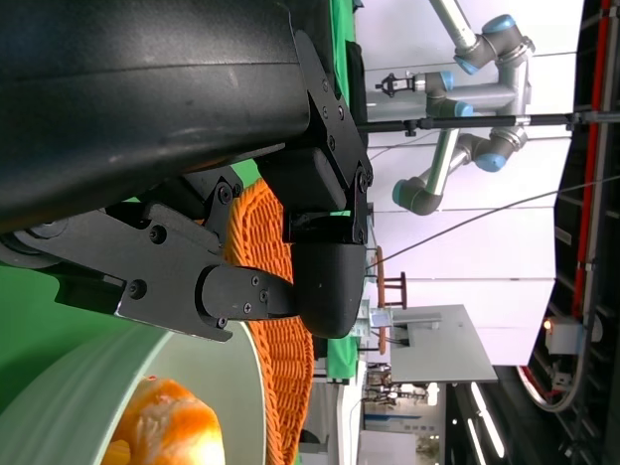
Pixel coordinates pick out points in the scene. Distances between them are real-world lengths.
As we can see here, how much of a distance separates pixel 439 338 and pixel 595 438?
14.349 feet

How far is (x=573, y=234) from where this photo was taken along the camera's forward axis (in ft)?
15.21

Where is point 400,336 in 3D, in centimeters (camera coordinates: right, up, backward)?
(38.2, -43.6, -161.8)

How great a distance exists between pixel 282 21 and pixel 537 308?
8.227 ft

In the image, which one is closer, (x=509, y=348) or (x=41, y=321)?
(x=41, y=321)

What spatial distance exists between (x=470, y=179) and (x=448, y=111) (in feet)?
2.02

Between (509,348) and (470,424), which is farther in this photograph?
(470,424)

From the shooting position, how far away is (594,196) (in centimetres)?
374.6

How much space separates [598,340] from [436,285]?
11.406ft

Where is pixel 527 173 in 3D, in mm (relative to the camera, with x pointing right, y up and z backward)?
(1029, 281, -1798)

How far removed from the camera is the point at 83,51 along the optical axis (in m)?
0.05

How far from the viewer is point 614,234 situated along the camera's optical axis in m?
3.84

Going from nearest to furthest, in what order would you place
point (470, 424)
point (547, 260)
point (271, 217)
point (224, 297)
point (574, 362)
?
point (224, 297), point (271, 217), point (547, 260), point (574, 362), point (470, 424)

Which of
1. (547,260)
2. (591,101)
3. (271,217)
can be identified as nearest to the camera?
(271,217)

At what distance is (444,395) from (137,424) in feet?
19.34

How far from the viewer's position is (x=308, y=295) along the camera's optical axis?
141 mm

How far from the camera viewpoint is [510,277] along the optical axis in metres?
2.08

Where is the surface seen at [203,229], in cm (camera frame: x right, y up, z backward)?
(-3.0, 0.1, -10.9)

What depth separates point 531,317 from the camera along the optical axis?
7.240ft

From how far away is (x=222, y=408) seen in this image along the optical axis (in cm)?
29.3

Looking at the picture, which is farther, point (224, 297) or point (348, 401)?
point (348, 401)

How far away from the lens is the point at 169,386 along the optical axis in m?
0.18

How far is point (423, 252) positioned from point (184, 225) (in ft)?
6.85
